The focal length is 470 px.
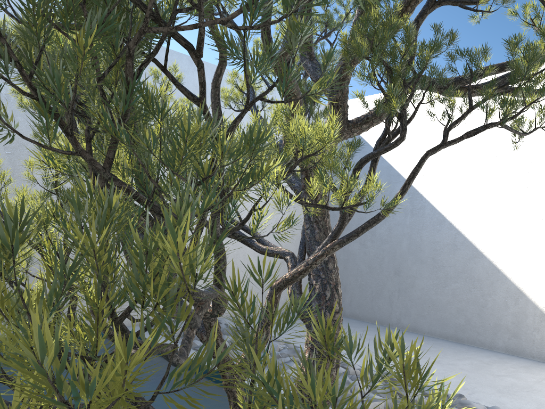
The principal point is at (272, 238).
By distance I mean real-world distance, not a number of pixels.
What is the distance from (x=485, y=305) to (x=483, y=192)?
1124 mm

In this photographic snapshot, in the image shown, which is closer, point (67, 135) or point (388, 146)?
point (67, 135)

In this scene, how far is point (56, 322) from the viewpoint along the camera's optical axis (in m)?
0.18

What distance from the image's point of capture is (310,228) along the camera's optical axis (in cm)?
207

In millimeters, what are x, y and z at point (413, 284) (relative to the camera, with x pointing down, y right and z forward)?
(510, 1570, 5230)

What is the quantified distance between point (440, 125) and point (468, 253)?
141 cm

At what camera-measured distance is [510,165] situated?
4.52m

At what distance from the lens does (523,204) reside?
14.5ft

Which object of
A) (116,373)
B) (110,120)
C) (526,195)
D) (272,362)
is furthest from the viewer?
(526,195)

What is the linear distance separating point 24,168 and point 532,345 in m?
4.71

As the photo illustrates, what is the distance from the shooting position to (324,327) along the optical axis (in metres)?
0.33

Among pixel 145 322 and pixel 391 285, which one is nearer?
pixel 145 322

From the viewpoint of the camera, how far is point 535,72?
1348mm

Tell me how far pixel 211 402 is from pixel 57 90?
2.70 meters

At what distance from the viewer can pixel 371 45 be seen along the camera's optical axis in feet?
4.25

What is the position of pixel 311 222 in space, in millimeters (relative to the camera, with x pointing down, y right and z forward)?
(-69, 169, 2066)

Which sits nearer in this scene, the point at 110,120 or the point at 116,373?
the point at 116,373

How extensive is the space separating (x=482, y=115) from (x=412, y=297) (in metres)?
2.03

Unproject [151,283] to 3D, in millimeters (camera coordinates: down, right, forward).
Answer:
(23, -64, 249)

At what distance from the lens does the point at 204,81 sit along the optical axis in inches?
20.1

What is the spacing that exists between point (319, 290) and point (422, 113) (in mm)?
3904

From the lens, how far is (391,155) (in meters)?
5.51

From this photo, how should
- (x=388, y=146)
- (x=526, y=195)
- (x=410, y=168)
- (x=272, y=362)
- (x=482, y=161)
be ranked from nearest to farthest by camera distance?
(x=272, y=362) < (x=388, y=146) < (x=526, y=195) < (x=482, y=161) < (x=410, y=168)
